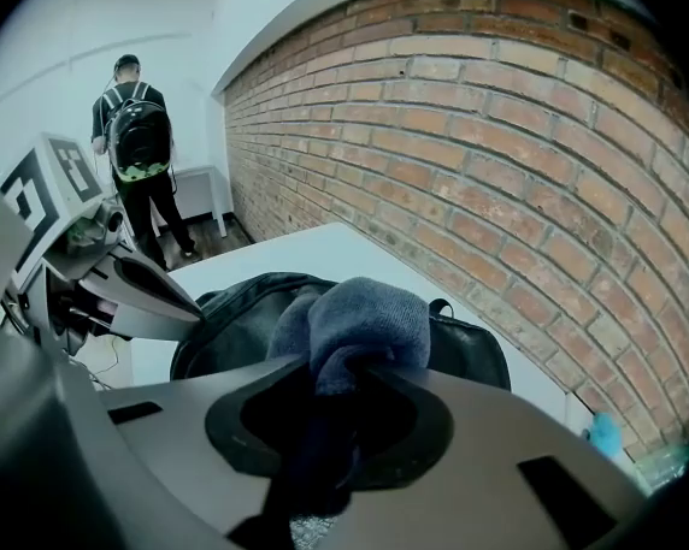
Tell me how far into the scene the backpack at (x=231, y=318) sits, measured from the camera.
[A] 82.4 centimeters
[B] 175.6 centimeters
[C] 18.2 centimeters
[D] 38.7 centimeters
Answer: [C] 18.2 centimeters
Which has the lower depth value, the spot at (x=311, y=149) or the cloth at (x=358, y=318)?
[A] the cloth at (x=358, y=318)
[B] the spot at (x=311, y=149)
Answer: [A] the cloth at (x=358, y=318)
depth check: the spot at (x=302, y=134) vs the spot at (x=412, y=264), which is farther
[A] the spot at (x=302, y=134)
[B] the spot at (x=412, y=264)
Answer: [A] the spot at (x=302, y=134)
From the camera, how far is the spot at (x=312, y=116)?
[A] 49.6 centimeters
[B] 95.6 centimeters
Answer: [A] 49.6 centimeters
